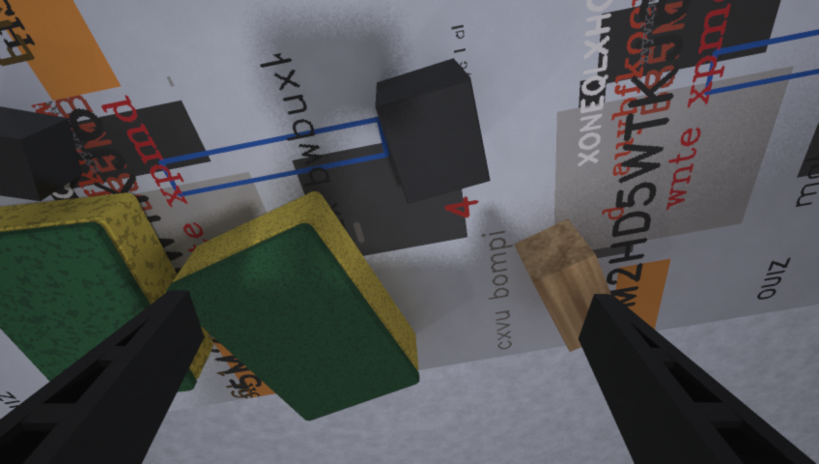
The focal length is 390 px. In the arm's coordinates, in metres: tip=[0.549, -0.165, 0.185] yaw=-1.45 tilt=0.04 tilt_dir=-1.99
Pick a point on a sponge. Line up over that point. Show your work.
Sponge: pixel (302, 309)
Going straight down, the gripper lands at: (389, 158)
Gap right in the image: about -0.040 m
Gap up in the image: about -0.060 m
Image right, in the arm's axes = (cos(yaw), sin(yaw)) = (cos(-1.45), sin(-1.45)) = (0.121, -0.993)
Image up, in the arm's axes = (-sin(yaw), cos(yaw)) = (0.993, 0.121)
Move = gap right * image right + gap up * image up = -0.040 * (0.121, -0.993) + (-0.060) * (0.993, 0.121) = (-0.064, 0.032) m
Goal = tip + move = (0.549, -0.165) + (-0.064, 0.032) = (0.485, -0.133) m
Length of the move = sqrt((-0.064)^2 + 0.032^2) = 0.072 m
Lined up to begin with (within 0.02 m)? 0.072 >= 0.02, so no
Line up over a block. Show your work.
Block: pixel (433, 130)
Going straight down, the gripper lands at: (389, 158)
Gap right in the image: about 0.014 m
Gap up in the image: about 0.026 m
Image right, in the arm's axes = (cos(yaw), sin(yaw)) = (cos(-1.45), sin(-1.45)) = (0.121, -0.993)
Image up, in the arm's axes = (-sin(yaw), cos(yaw)) = (0.993, 0.121)
Move = gap right * image right + gap up * image up = 0.014 * (0.121, -0.993) + 0.026 * (0.993, 0.121) = (0.028, -0.011) m
Goal = tip + move = (0.549, -0.165) + (0.028, -0.011) = (0.577, -0.176) m
Length of the move = sqrt(0.028^2 + (-0.011)^2) = 0.030 m
Lined up to begin with (within 0.02 m)? 0.030 >= 0.02, so no
